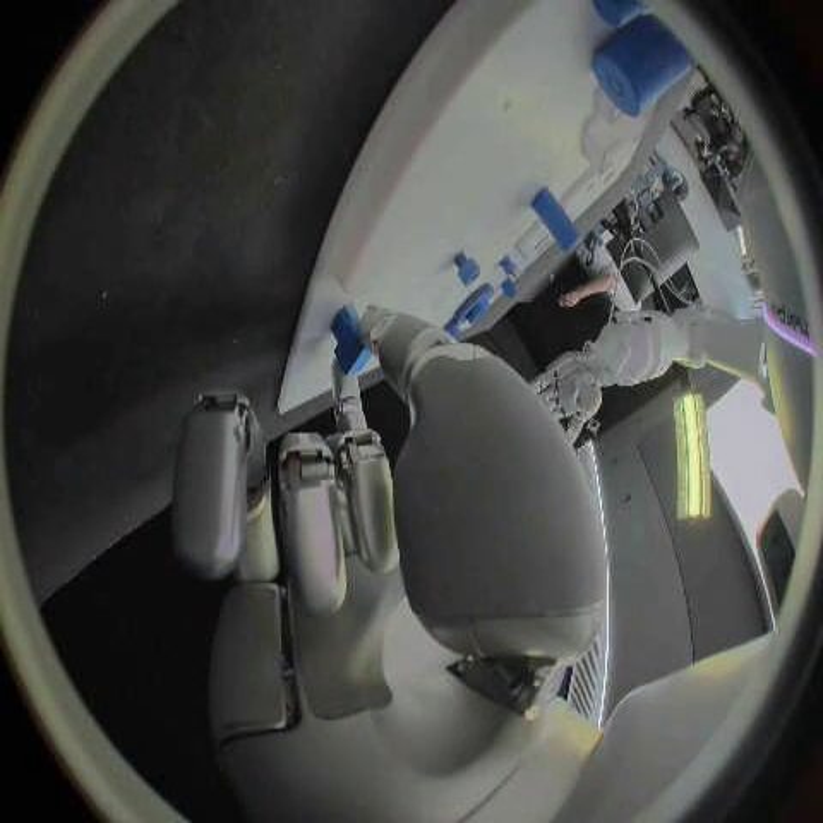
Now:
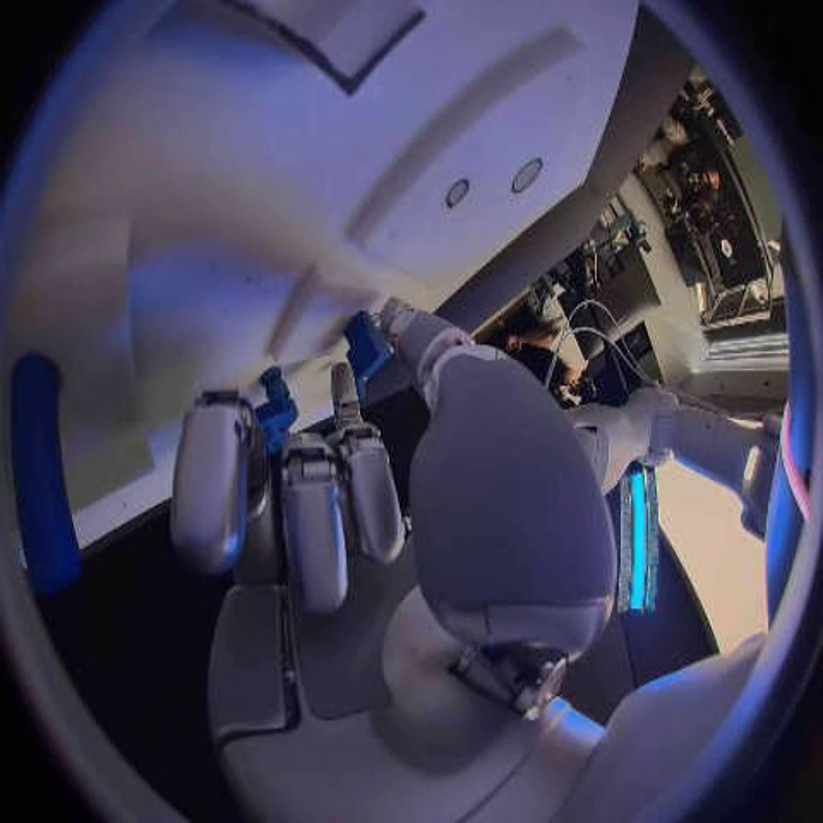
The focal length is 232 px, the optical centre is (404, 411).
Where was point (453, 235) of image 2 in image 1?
[579, 202]
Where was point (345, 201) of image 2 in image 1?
[568, 188]
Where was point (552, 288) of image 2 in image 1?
[601, 237]
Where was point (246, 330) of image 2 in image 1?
[526, 227]
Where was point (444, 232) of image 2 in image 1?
[579, 200]
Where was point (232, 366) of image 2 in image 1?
[509, 244]
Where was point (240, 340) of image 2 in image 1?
[521, 231]
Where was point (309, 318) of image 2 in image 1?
[538, 229]
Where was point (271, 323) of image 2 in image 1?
[529, 227]
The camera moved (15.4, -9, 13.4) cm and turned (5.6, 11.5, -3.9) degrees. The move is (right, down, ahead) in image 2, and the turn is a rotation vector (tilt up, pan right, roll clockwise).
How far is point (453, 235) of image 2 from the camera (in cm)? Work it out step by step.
Same point in image 1: (579, 202)
Lens distortion: too large to triangulate
Depth ≈ 11.3 cm
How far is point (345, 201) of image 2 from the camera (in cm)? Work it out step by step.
Same point in image 1: (568, 188)
Lens distortion: too large to triangulate
Depth ≈ 6.3 cm
